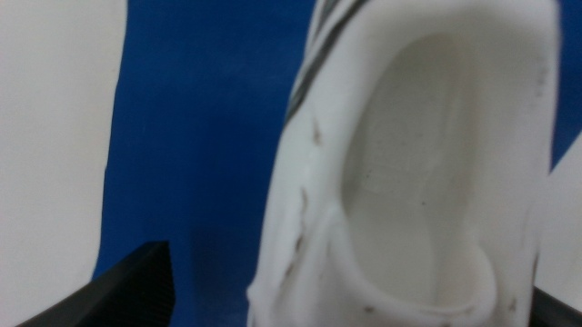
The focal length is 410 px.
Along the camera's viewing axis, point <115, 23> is 0.12 m out.
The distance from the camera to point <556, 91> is 0.11 m.
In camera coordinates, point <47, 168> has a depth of 0.13 m.
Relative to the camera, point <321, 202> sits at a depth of 0.12 m.
